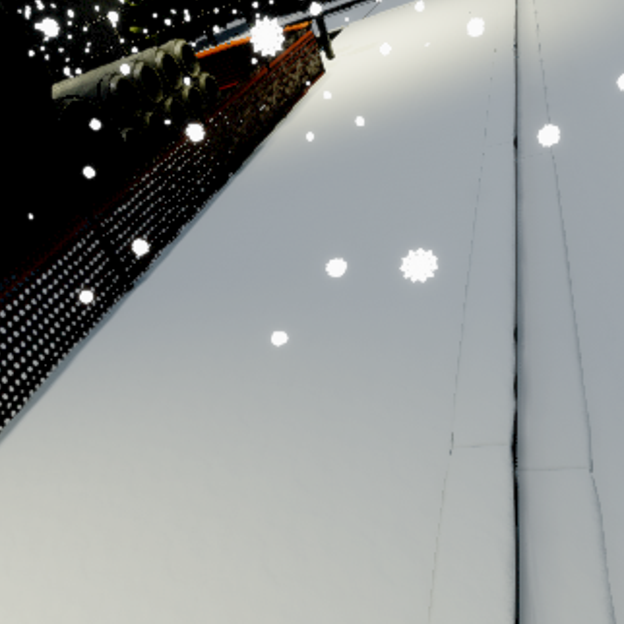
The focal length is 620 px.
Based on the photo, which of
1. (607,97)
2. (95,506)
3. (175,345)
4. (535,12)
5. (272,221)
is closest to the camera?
(95,506)

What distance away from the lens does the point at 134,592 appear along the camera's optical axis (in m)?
3.37

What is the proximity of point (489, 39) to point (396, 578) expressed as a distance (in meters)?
12.0

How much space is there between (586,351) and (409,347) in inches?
47.9

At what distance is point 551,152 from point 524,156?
30 cm

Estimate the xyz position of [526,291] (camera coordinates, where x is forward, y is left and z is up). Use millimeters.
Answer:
(5028, -1728, 141)

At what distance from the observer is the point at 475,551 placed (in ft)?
9.38

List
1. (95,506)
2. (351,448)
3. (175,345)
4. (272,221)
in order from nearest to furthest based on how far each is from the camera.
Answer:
(351,448) < (95,506) < (175,345) < (272,221)

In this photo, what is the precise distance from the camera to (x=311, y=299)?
225 inches

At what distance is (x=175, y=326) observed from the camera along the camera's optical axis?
20.4ft

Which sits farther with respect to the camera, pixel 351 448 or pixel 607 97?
pixel 607 97

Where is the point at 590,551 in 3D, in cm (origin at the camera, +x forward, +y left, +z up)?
(291, -136, -118)

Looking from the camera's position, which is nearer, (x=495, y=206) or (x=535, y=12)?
(x=495, y=206)

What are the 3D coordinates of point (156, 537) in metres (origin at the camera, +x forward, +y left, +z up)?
(3.70, 0.96, -1.40)

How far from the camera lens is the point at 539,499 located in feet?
10.7

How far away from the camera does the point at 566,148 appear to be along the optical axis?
7.49 meters

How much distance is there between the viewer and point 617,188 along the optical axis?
6.22 metres

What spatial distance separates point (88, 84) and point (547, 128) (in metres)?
11.2

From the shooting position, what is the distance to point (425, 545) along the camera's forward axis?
9.93ft

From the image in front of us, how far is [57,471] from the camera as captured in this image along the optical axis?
468cm

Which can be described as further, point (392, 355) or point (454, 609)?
point (392, 355)

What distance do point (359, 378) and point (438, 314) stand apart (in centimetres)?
87

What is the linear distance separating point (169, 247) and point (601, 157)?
5309mm
